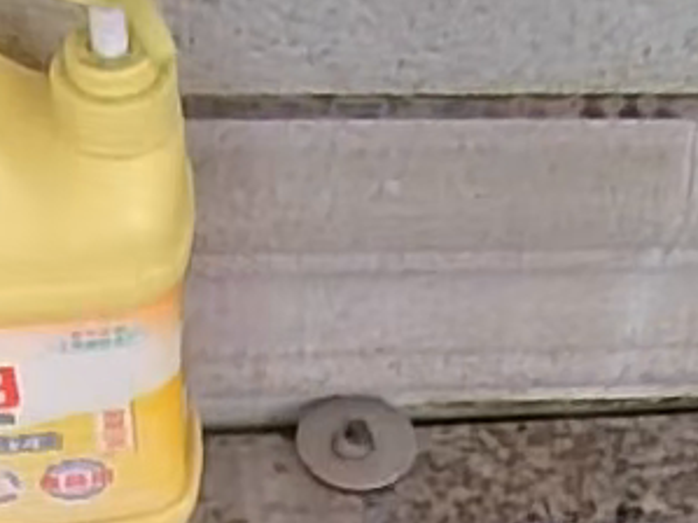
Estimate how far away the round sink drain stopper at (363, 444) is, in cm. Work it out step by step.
Edges: (294, 444), (418, 444)
Real span: about 4.9 cm
Apparent span = 418 - 294 = 124 px
Focal length: about 1380 px
Depth = focal length * real span / apparent span = 1380 * 4.9 / 124 = 54.5 cm
